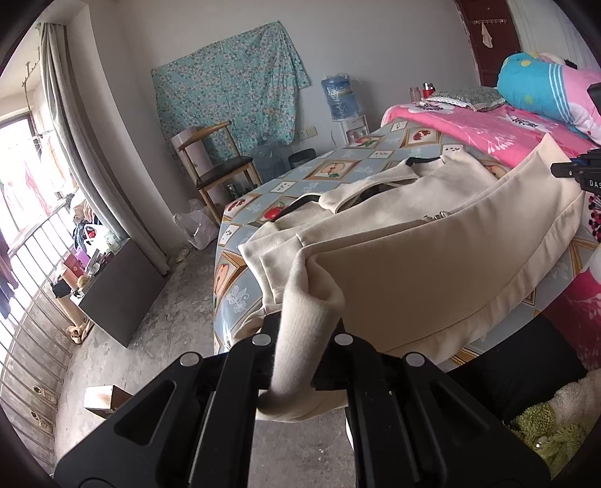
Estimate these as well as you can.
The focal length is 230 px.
Input: For this image, determine the depth of the dark cabinet at (120, 293). I need it in centimetres. Round it. Return JSON.
Output: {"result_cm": 100}
Input: Pick the farther one: the large cream jacket at (431, 262) or pixel (302, 50). Return JSON.
Output: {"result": "pixel (302, 50)"}
Input: From the camera, how far is pixel (379, 110) in centimetres? Round it. Return JSON.
Output: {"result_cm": 195}
Input: How far away from the viewer does pixel (264, 61) sit in centimetres? Round it. Return JSON.
Output: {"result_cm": 152}
